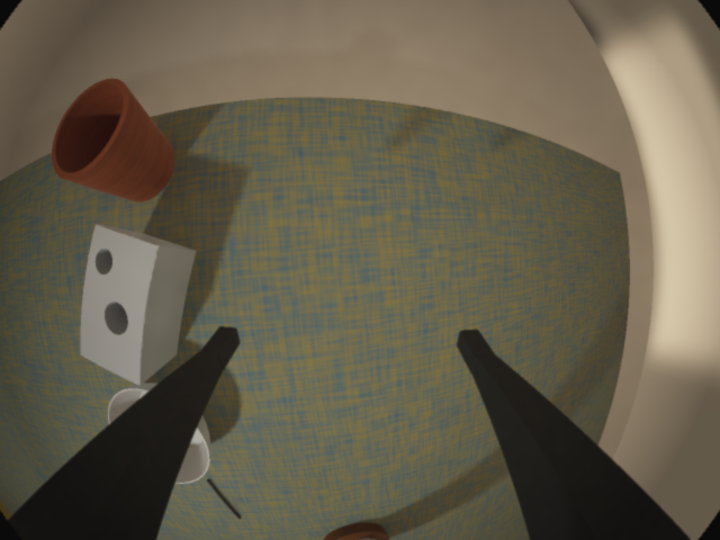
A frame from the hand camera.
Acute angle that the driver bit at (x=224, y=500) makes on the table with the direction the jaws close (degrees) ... 73°
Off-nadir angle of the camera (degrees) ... 14°
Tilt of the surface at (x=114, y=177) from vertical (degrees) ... 2°
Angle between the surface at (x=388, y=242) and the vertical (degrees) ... 90°
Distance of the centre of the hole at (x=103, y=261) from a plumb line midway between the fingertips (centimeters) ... 15 cm
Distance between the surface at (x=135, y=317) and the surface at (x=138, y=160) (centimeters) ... 11 cm
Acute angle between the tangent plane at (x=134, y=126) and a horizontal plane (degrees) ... 88°
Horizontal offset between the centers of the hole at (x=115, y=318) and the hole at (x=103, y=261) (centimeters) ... 4 cm
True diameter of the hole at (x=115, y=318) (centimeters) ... 2 cm
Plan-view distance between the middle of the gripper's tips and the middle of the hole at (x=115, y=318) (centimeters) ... 14 cm
